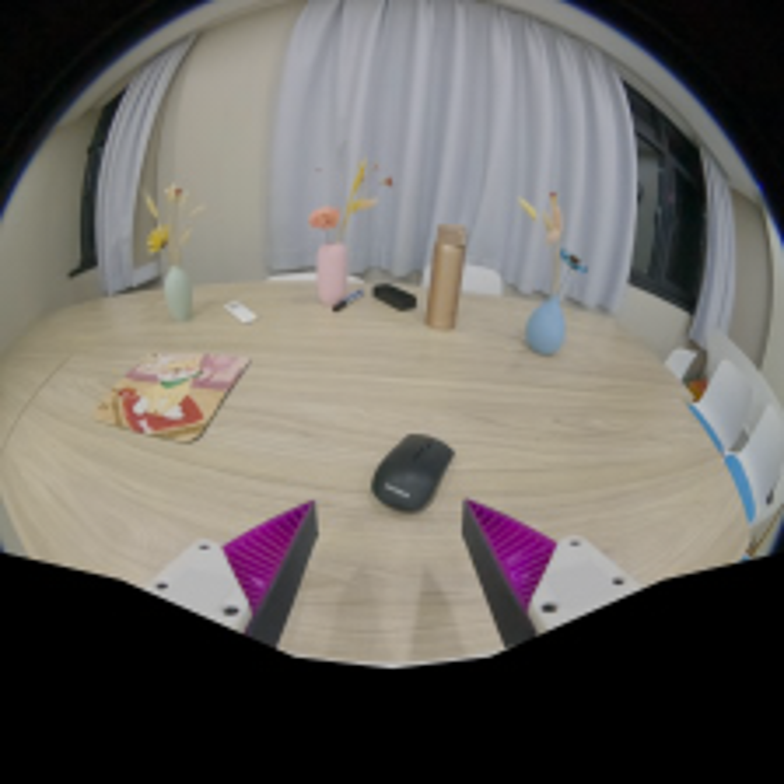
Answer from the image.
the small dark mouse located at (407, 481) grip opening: 5.0 centimeters.
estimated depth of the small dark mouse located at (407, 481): 27.1 centimeters.
